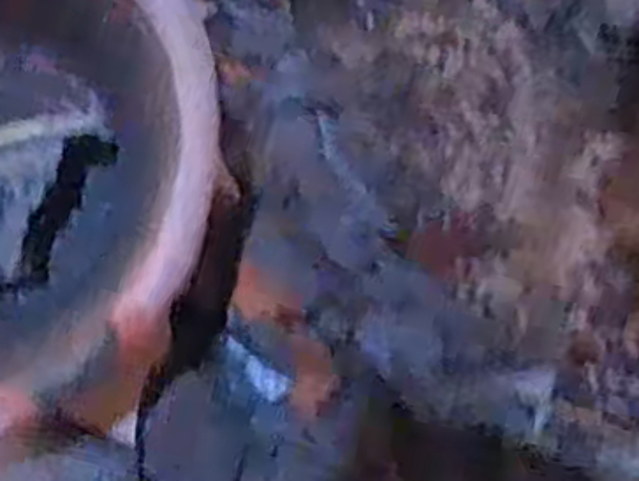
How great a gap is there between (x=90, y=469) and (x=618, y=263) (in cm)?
29.2

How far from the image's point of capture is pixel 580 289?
0.587m

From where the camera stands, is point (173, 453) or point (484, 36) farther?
point (484, 36)

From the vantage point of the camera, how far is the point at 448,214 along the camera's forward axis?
1.900 feet

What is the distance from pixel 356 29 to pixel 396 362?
180mm

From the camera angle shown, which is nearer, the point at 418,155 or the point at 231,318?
the point at 231,318

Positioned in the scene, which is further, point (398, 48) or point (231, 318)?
point (398, 48)

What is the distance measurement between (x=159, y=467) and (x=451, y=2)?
0.961ft

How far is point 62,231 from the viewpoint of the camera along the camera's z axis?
53.8 centimetres

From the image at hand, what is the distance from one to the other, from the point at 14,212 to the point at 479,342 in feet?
0.804

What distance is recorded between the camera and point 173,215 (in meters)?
0.392

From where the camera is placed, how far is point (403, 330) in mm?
557

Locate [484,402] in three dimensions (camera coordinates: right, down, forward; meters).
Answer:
(0.080, 0.079, 0.554)

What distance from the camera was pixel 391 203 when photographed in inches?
22.32

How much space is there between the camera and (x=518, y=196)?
0.591 metres

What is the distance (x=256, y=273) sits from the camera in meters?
0.529

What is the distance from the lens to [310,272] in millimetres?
539

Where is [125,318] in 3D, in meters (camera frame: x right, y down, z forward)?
(-0.070, 0.028, 0.387)

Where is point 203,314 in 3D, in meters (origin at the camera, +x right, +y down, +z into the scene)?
(-0.057, 0.036, 0.525)

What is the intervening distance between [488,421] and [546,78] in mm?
187

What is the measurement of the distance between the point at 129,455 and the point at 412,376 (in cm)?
14.5
